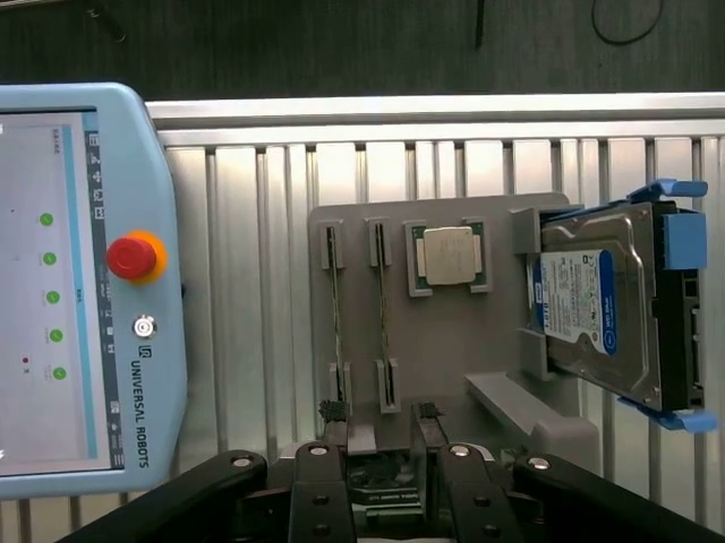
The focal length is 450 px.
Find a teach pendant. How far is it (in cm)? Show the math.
Location: (80, 283)
Opposite edges: (94, 84), (94, 493)
Apparent span = 493 - 84 = 409 px
Real span ≈ 29.4 cm
Depth = focal length · real span / apparent span = 450 · 29.4 / 409 = 32.3 cm
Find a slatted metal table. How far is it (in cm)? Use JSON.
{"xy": [249, 283], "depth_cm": 35.7}
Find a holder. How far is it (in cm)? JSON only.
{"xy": [442, 341], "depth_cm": 35.4}
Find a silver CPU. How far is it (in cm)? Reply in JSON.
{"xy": [446, 253], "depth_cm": 33.9}
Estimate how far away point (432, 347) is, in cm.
35.4
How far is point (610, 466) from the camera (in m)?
0.371
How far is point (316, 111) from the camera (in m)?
0.355
